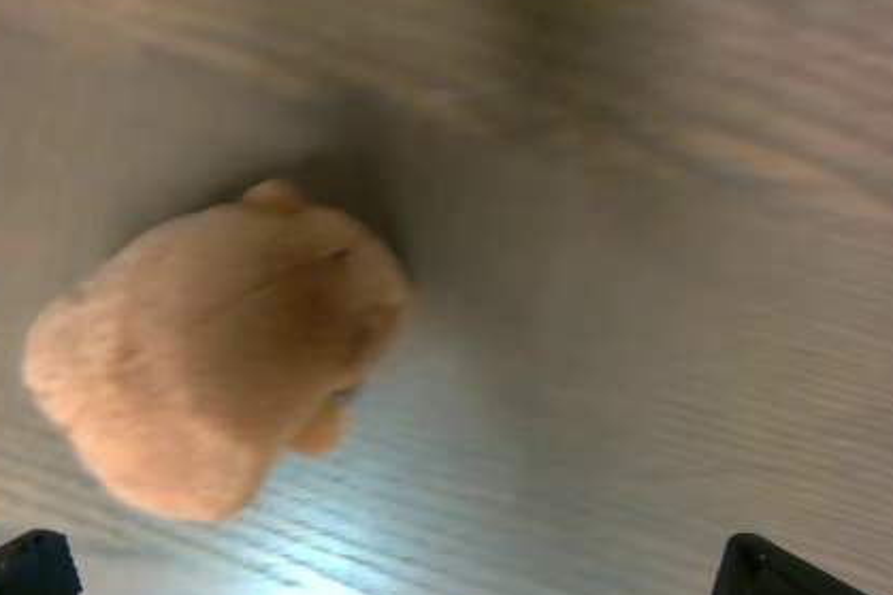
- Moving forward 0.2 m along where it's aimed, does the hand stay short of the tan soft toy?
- No
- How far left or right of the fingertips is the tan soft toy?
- Left: 0.045 m
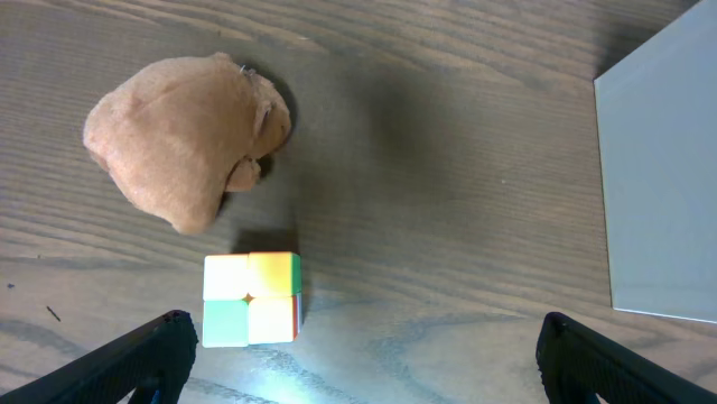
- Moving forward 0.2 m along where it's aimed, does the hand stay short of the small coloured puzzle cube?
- No
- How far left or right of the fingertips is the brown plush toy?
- Left: 0.091 m
